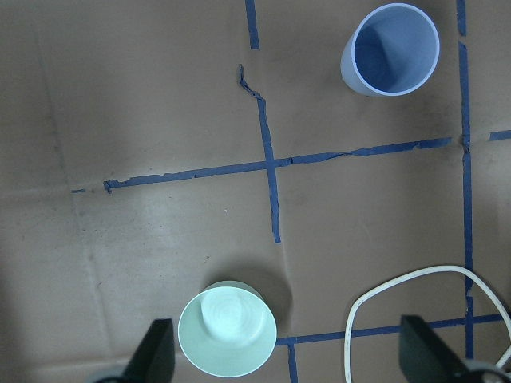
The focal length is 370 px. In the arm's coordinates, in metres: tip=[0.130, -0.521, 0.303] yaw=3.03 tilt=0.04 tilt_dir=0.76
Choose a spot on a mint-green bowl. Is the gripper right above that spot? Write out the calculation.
Mint-green bowl: pixel (228, 328)
Going straight down, the gripper lands at: (273, 208)
Gap right in the picture ≈ -0.061 m
Gap up in the picture ≈ -0.162 m
Picture right, in the arm's axes = (cos(yaw), sin(yaw)) = (cos(3.03), sin(3.03)) = (-0.994, 0.111)
Picture up, in the arm's axes = (-sin(yaw), cos(yaw)) = (-0.111, -0.994)
Move = gap right × picture right + gap up × picture up = -0.061 × (-0.994, 0.111) + (-0.162) × (-0.111, -0.994) = (0.079, 0.154) m
Goal = tip + move = (0.130, -0.521) + (0.079, 0.154) = (0.209, -0.367) m
Distance to move = √(0.079² + 0.154²) = 0.173 m
Lined up (within 0.02 m)? 0.173 ≥ 0.02, so no
